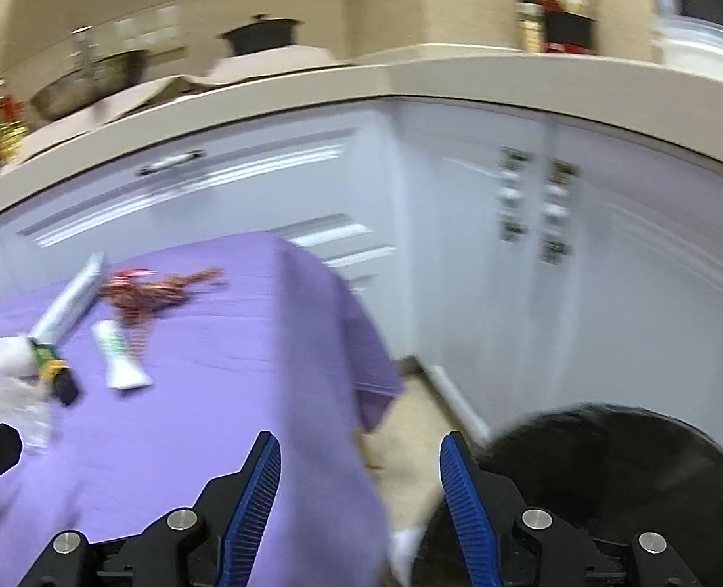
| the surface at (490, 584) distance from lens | 0.060 m |
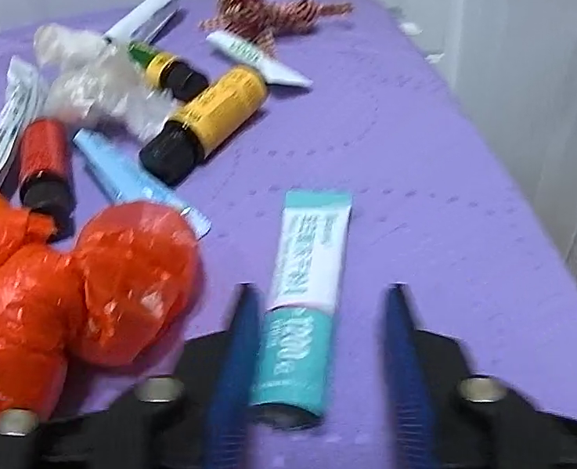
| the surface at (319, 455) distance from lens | 0.110 m |
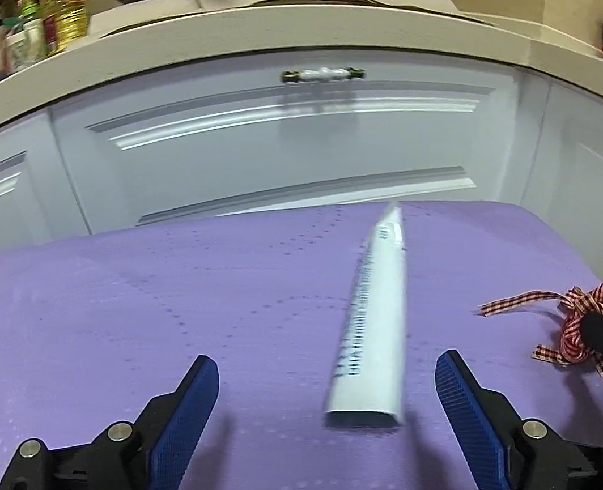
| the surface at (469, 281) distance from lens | 0.205 m |
